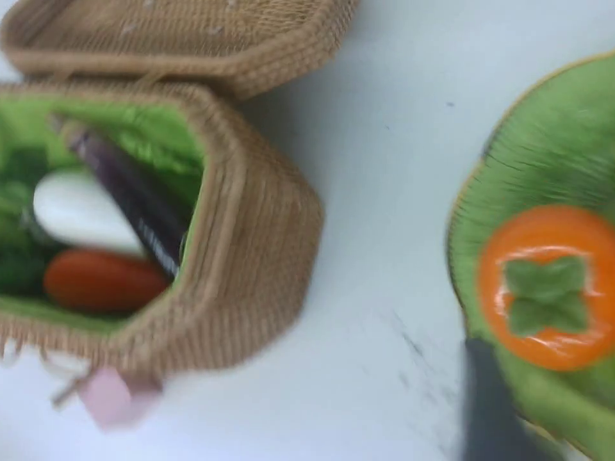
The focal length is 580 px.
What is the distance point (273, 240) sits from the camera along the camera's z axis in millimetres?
361

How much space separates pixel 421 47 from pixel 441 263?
16.5cm

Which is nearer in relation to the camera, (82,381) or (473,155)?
(473,155)

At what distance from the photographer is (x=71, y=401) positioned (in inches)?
18.17

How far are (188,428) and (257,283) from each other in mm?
145

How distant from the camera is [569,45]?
0.387m

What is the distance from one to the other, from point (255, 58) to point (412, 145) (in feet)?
0.417

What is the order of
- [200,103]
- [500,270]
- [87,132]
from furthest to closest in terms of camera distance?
[87,132]
[200,103]
[500,270]

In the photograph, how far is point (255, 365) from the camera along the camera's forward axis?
0.421m

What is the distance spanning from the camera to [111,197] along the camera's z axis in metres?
0.388

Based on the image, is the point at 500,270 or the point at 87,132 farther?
the point at 87,132

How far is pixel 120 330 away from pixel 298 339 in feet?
0.447

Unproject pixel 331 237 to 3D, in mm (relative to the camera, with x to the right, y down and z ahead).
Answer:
(18, 5, 424)

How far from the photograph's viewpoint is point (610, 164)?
0.355 metres

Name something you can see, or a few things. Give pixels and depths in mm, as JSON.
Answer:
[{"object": "carrot", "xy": [100, 280], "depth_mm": 394}]

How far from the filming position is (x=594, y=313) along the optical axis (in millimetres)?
283

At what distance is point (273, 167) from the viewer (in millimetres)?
367

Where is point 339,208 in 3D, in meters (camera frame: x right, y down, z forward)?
(0.024, -0.016, 0.427)
